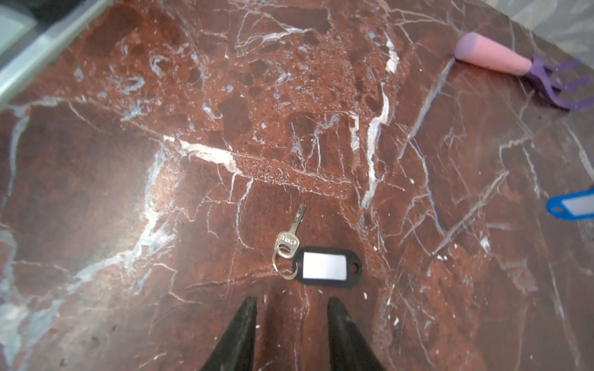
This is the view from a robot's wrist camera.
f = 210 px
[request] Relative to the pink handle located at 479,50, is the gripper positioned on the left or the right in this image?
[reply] left
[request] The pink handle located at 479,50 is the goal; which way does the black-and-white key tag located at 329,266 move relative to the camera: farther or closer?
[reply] farther
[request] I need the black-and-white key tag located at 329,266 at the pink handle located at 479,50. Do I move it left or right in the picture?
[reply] right
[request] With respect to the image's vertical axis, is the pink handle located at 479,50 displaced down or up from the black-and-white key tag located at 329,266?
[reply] up
